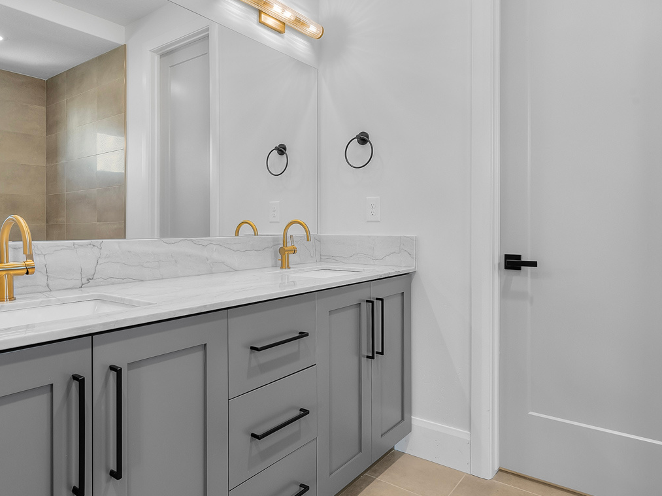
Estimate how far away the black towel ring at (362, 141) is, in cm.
230.5
